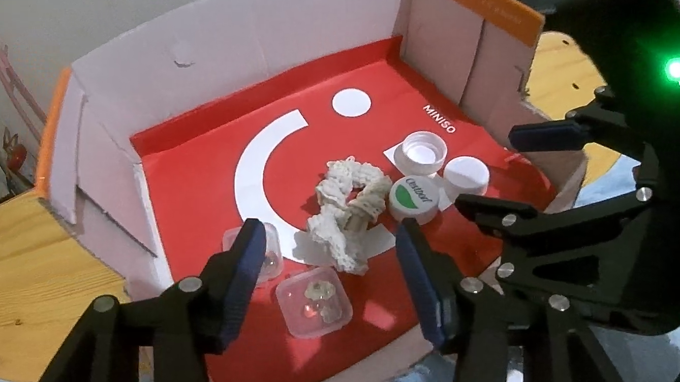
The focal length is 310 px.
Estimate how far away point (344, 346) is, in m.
0.14
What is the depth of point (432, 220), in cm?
18.0
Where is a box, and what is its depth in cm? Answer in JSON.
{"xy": [206, 120], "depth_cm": 22.7}
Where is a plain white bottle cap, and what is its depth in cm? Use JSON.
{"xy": [421, 154], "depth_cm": 20.9}
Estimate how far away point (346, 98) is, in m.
0.26
